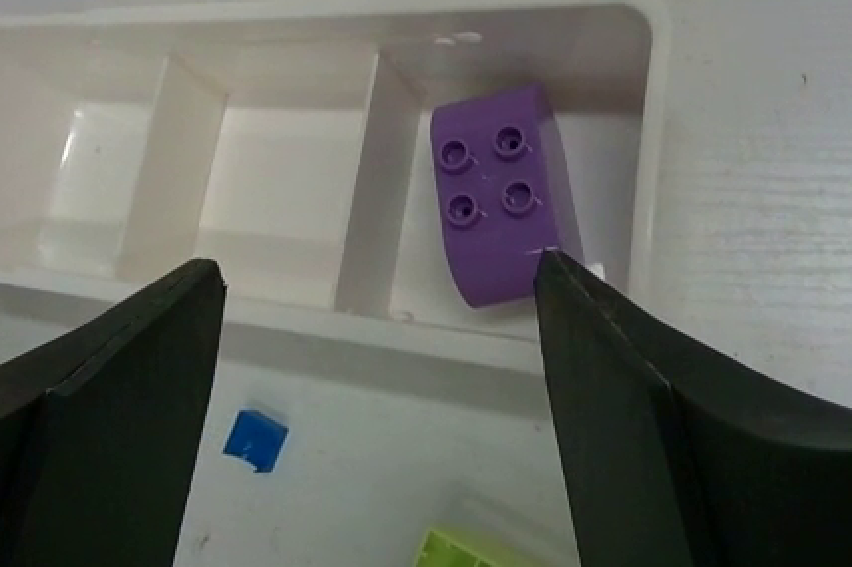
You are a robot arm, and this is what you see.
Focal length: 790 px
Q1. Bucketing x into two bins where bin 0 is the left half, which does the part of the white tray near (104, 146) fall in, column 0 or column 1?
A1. column 0

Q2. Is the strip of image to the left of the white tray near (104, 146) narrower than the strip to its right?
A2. yes

